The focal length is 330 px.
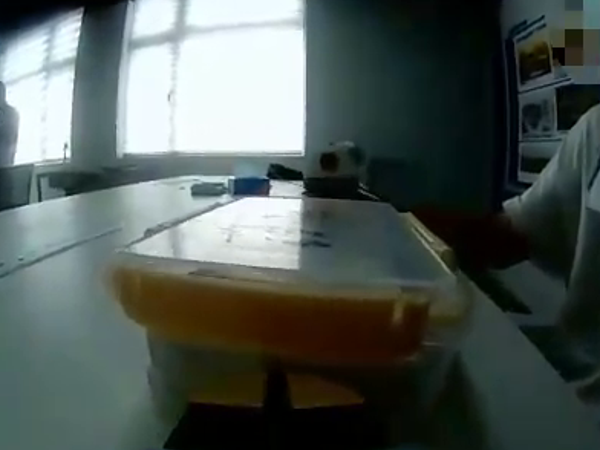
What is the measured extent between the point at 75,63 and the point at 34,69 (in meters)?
0.924

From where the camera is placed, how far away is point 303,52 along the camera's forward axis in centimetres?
237.5

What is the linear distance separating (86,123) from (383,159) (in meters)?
2.906

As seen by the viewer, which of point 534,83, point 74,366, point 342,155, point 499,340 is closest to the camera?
point 74,366

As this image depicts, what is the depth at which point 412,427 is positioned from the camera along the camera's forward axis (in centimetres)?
14.5

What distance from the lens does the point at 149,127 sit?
270.4 cm

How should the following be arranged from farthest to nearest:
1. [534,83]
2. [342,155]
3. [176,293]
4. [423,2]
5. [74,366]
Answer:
[423,2]
[534,83]
[342,155]
[74,366]
[176,293]

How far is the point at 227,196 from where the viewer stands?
3.505 ft

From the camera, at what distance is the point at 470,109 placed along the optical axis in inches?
86.98

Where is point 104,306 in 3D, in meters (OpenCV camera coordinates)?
(-0.183, 0.078, 0.260)

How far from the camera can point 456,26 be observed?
6.796 ft

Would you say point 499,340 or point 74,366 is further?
point 499,340

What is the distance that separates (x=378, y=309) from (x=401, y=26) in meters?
2.757

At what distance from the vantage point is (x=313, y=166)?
454 millimetres

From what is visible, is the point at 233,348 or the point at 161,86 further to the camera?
the point at 161,86

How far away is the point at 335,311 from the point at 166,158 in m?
2.929

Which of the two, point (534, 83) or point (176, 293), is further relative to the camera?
point (534, 83)

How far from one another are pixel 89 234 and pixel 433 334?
0.585 meters

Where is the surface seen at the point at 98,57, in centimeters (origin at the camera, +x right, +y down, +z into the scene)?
(-206.5, -174.0, 255.7)

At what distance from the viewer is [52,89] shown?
2721 millimetres

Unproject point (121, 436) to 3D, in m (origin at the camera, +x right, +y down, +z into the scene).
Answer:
(-0.091, 0.111, 0.123)

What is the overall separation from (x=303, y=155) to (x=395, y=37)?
124.8 centimetres

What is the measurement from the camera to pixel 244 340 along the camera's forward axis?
0.100 metres
